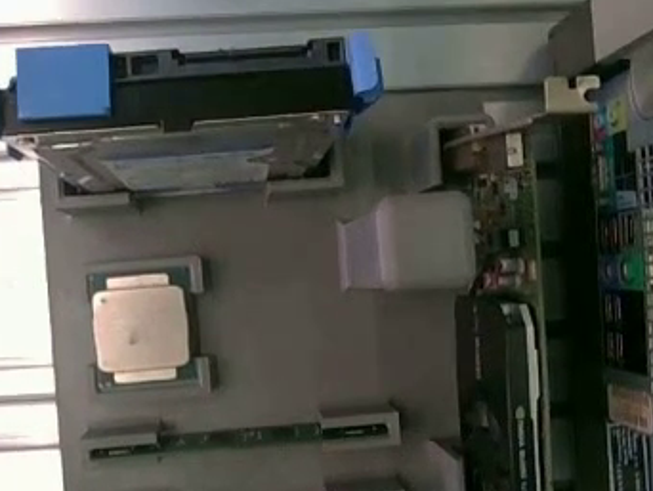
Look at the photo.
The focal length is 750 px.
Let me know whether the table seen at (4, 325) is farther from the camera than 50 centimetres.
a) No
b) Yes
a
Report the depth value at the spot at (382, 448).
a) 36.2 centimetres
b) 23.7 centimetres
a
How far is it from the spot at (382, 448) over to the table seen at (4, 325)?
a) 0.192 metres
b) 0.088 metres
a
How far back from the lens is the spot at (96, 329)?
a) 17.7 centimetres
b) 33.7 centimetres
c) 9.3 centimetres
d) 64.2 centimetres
b
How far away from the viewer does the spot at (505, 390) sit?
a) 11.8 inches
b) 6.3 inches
a
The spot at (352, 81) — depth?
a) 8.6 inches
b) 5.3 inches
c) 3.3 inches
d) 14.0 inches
a
